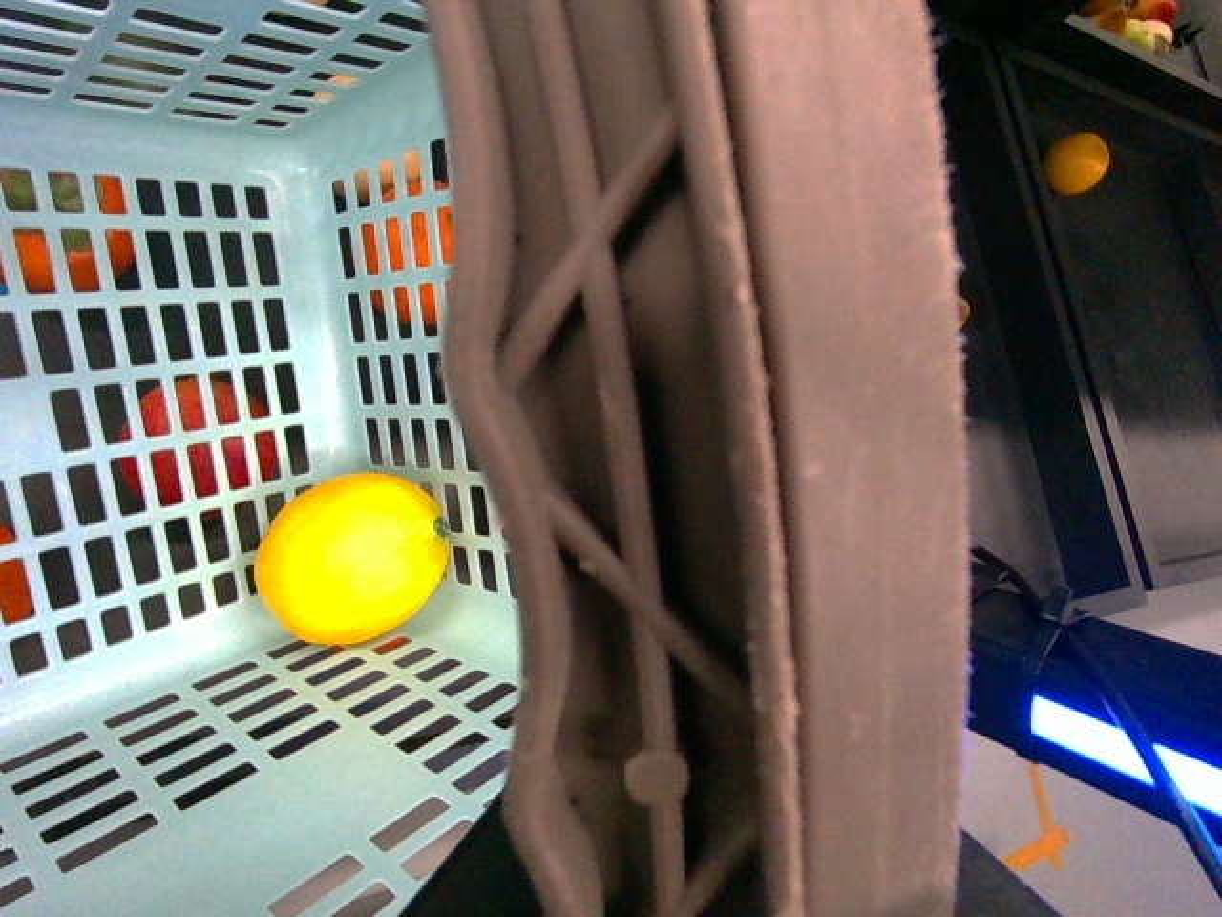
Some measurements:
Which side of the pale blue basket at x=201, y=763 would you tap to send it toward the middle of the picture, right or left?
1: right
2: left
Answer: 2
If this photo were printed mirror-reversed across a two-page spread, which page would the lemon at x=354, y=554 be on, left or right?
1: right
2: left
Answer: 1
